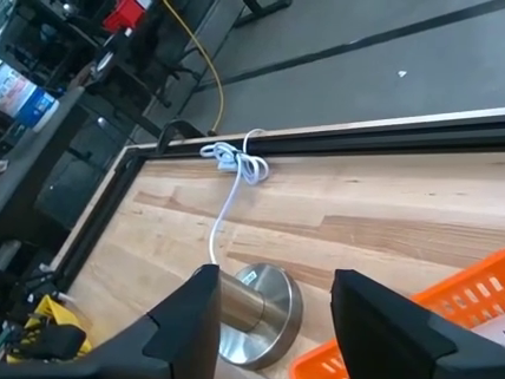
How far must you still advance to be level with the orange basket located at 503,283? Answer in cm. about 8.6 centimetres
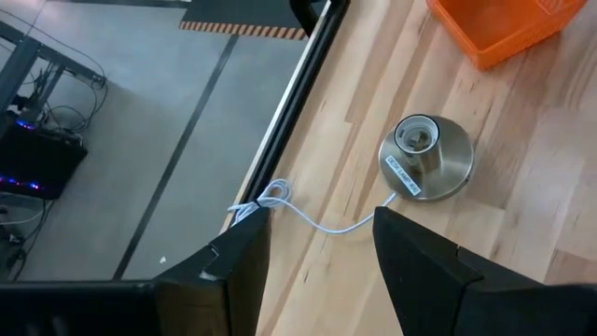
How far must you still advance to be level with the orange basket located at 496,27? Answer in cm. about 28.9 centimetres
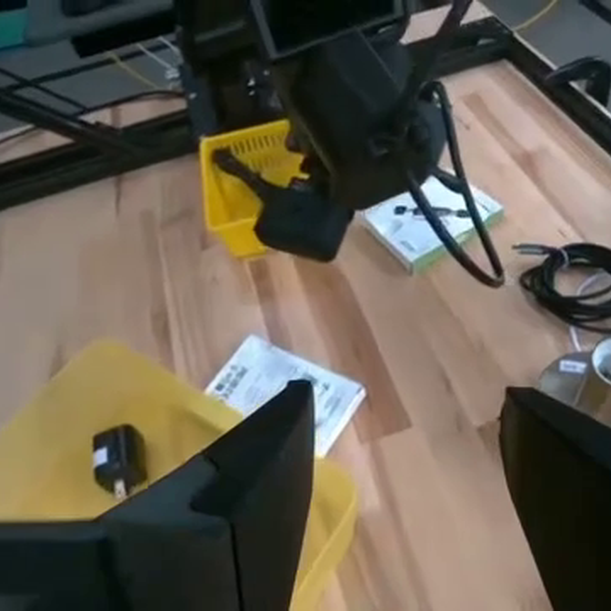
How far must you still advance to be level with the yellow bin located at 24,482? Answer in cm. about 25.3 centimetres
